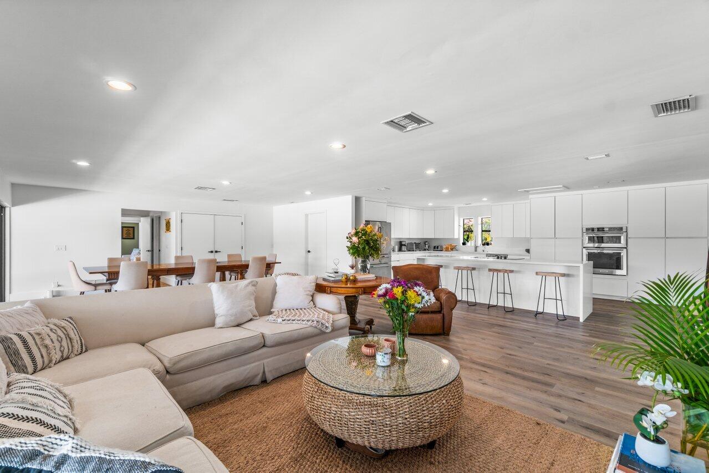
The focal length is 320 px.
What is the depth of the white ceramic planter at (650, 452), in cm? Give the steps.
Opposite edges: (635, 451), (670, 451)
Actual size: about 12.0 cm
Apparent size = 670 - 635 = 35 px
Depth = focal length * actual size / apparent size = 320 * 12.0 / 35 = 109.7 cm
